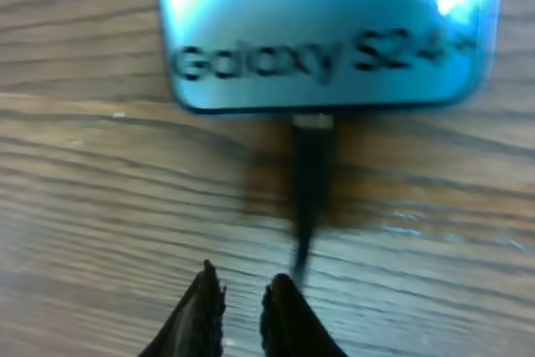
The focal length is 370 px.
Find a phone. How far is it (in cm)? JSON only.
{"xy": [305, 34], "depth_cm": 8.6}
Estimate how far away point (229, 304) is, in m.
0.126
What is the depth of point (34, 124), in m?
0.124
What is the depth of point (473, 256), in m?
0.100
